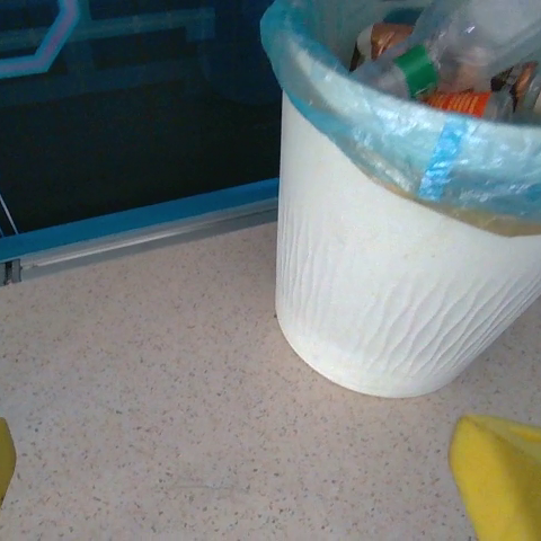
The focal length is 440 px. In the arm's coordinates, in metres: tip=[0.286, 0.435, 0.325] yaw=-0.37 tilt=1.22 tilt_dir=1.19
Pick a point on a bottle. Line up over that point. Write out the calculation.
Bottle: at (494, 106)
Going straight down, the gripper lands: below the picture
Gap right in the picture ≈ 0.174 m
Gap up in the picture ≈ 0.236 m
Picture right, in the arm's axes = (cos(yaw), sin(yaw)) = (cos(-0.37), sin(-0.37)) = (0.932, -0.362)
Picture up, in the arm's axes = (-sin(yaw), cos(yaw)) = (0.362, 0.932)
Move = gap right * picture right + gap up * picture up = 0.174 * (0.932, -0.362) + 0.236 * (0.362, 0.932) = (0.248, 0.157) m
Goal = tip + move = (0.286, 0.435) + (0.248, 0.157) = (0.534, 0.592) m
Distance to move = sqrt(0.248^2 + 0.157^2) = 0.294 m
Lined up to begin with (within 0.02 m)? 0.294 >= 0.02, so no
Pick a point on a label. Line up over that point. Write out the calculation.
Label: at (418, 70)
Going straight down, the gripper lands: below the picture
Gap right in the picture ≈ 0.128 m
Gap up in the picture ≈ 0.261 m
Picture right, in the arm's axes = (cos(yaw), sin(yaw)) = (cos(-0.37), sin(-0.37)) = (0.932, -0.362)
Picture up, in the arm's axes = (-sin(yaw), cos(yaw)) = (0.362, 0.932)
Move = gap right * picture right + gap up * picture up = 0.128 * (0.932, -0.362) + 0.261 * (0.362, 0.932) = (0.214, 0.197) m
Goal = tip + move = (0.286, 0.435) + (0.214, 0.197) = (0.500, 0.632) m
Distance to move = sqrt(0.214^2 + 0.197^2) = 0.291 m
Lined up to begin with (within 0.02 m)? 0.291 >= 0.02, so no
